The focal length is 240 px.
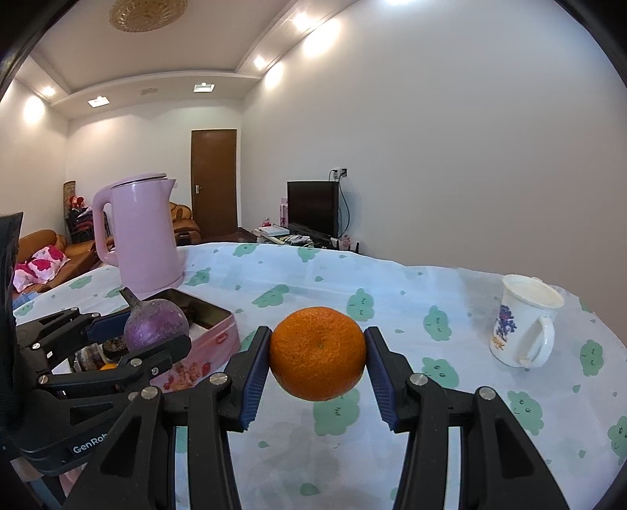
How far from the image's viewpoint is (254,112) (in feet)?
10.384

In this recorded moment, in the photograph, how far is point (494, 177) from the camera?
2.878ft

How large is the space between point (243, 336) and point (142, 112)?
4.804 meters

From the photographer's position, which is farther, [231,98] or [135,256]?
[231,98]

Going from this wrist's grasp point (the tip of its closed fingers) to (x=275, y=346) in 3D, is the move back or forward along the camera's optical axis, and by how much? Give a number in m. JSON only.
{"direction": "back", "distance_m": 0.026}

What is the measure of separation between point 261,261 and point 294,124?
241.2 cm

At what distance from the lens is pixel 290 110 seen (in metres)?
2.285

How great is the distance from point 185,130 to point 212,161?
82.7cm

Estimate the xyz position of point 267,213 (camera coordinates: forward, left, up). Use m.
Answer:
(3.157, 0.669, 0.770)

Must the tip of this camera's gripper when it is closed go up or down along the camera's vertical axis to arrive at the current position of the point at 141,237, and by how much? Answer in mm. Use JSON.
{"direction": "up", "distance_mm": 96}

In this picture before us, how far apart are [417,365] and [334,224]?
1.627m

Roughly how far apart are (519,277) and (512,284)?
1.61 inches

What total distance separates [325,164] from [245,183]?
232.7 centimetres

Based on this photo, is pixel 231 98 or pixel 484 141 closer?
pixel 484 141

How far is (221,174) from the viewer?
12.823ft

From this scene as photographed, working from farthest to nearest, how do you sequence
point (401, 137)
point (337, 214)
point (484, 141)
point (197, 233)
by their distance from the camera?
point (197, 233) > point (337, 214) > point (401, 137) > point (484, 141)

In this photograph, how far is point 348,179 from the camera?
1.770 meters

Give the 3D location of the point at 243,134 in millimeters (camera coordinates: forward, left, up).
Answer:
(3663, 1298, 2416)

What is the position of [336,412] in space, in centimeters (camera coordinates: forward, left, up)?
(18.7, -1.7, -12.6)

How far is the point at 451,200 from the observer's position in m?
1.116

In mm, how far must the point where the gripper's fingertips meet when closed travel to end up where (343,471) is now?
112

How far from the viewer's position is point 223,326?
0.240m

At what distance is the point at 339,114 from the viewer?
168.3cm

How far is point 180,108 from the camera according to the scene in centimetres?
309.2

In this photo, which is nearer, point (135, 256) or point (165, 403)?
point (165, 403)

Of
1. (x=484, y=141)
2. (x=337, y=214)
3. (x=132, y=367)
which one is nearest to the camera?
(x=132, y=367)

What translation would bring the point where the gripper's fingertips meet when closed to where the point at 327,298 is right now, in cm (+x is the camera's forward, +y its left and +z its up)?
(25.3, -1.5, -0.8)
